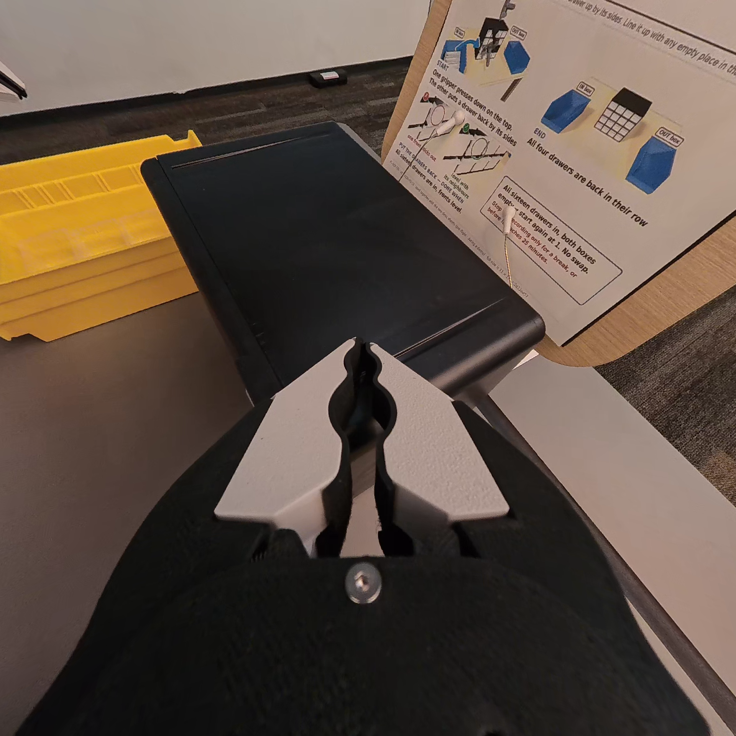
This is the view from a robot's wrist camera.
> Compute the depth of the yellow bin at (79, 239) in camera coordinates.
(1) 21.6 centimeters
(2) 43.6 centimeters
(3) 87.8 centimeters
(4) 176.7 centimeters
(2) 43.6 centimeters
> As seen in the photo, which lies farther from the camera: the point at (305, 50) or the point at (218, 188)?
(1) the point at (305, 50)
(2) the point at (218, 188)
(1) the point at (305, 50)
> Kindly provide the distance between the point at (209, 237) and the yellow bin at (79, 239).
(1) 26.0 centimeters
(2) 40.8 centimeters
(2) 40.8 centimeters
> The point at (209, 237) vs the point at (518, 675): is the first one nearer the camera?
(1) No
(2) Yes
(1) No
